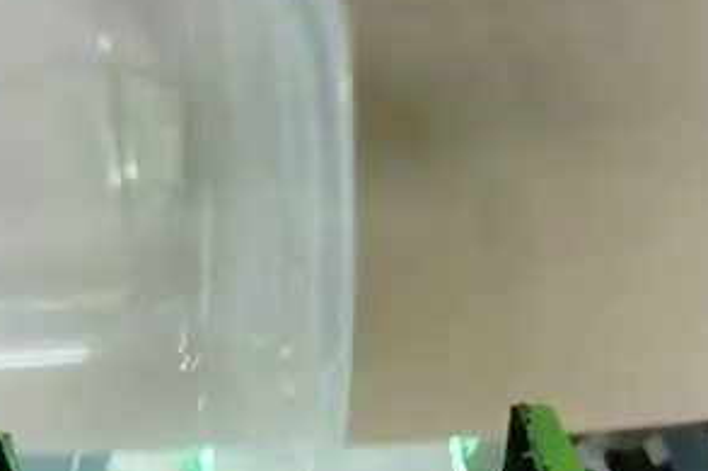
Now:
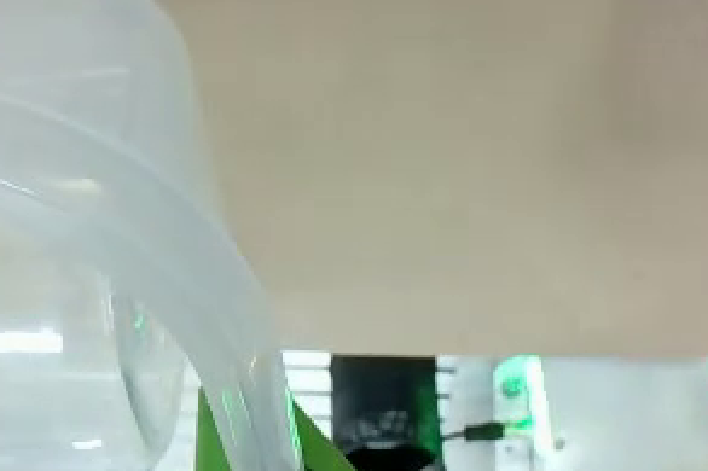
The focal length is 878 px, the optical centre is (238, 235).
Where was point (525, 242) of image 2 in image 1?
out of view
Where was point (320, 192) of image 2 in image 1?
out of view
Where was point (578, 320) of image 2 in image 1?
[124, 407]
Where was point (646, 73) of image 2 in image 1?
[84, 42]
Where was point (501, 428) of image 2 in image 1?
out of view
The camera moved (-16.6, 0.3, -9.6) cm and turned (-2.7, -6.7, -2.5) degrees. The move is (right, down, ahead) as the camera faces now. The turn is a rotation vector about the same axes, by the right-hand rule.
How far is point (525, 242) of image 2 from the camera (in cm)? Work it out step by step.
Same point in image 1: out of view, so can't triangulate
Depth ≈ 36.4 cm
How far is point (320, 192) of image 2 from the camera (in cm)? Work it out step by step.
Same point in image 1: out of view, so can't triangulate
Depth ≈ 35.5 cm
